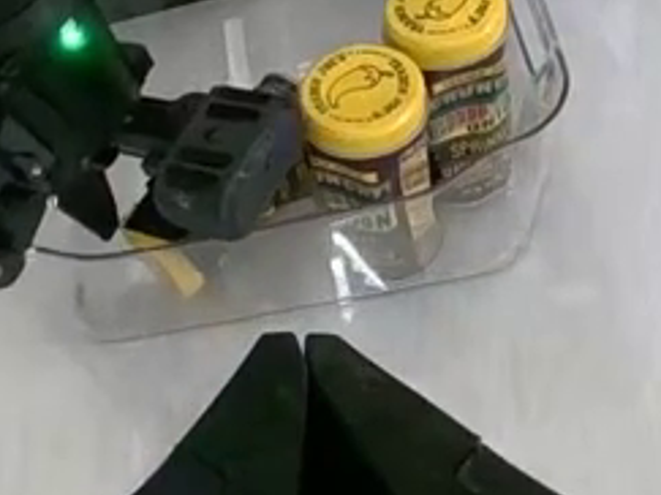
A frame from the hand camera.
If the camera pans steadily, which direction, left or right, keeps the yellow lid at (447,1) in view the longest?

Right.

If air were blown at the yellow lid from the outside inward toward the photo's middle, which way would the yellow lid be pushed, left or right?

Left.

Which of the yellow lid or the yellow-lidded jar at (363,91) survives longer if the picture is cropped downward from its top?

The yellow-lidded jar.

Measuring distance in pixels from the image's bottom edge, which of the yellow-lidded jar or the yellow lid is closer?

The yellow-lidded jar.

